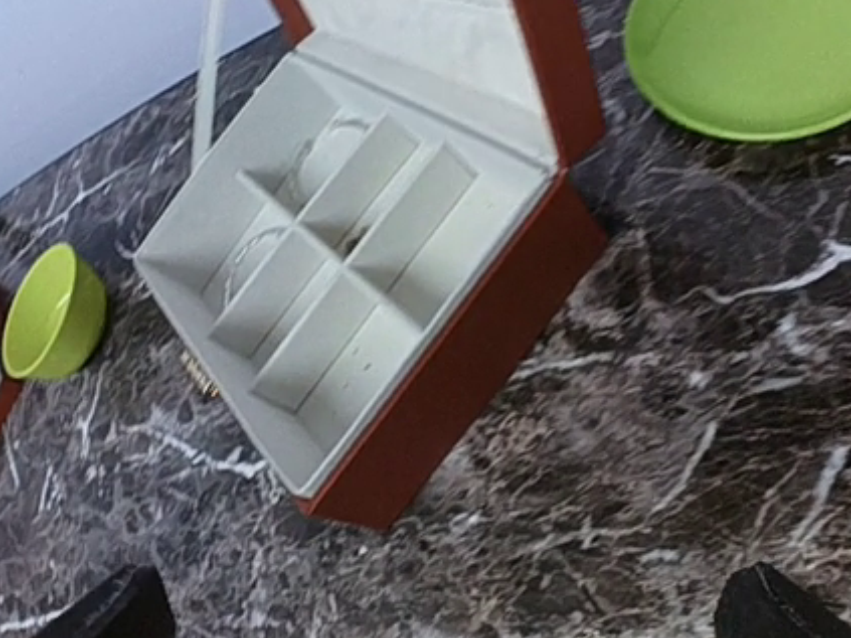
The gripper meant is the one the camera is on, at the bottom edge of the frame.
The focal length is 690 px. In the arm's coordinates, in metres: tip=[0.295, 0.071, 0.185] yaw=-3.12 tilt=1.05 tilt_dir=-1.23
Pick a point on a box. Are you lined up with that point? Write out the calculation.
Box: at (383, 232)
Going straight down, the gripper lands at: (676, 605)
Error right in the image ≈ -0.114 m
Error up in the image ≈ 0.183 m
Image right, in the arm's axes = (cos(yaw), sin(yaw)) = (cos(-3.12), sin(-3.12)) = (-1.000, -0.022)
Image up, in the arm's axes = (-sin(yaw), cos(yaw)) = (0.022, -1.000)
Move = error right · image right + error up · image up = -0.114 · (-1.000, -0.022) + 0.183 · (0.022, -1.000) = (0.118, -0.180) m
Target = tip + move = (0.295, 0.071) + (0.118, -0.180) = (0.413, -0.109) m
Distance to move = √(0.118² + (-0.180)²) = 0.215 m
Lined up (within 0.02 m)? 0.215 ≥ 0.02, so no
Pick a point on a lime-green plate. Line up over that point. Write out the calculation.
Lime-green plate: at (771, 29)
Going straight down, the gripper lands at: (676, 605)
Error right in the image ≈ 0.095 m
Error up in the image ≈ 0.252 m
Image right, in the arm's axes = (cos(yaw), sin(yaw)) = (cos(-3.12), sin(-3.12)) = (-1.000, -0.022)
Image up, in the arm's axes = (-sin(yaw), cos(yaw)) = (0.022, -1.000)
Move = error right · image right + error up · image up = 0.095 · (-1.000, -0.022) + 0.252 · (0.022, -1.000) = (-0.089, -0.254) m
Target = tip + move = (0.295, 0.071) + (-0.089, -0.254) = (0.206, -0.183) m
Distance to move = √((-0.089)² + (-0.254)²) = 0.269 m
Lined up before moving (within 0.02 m)? 0.269 ≥ 0.02, so no
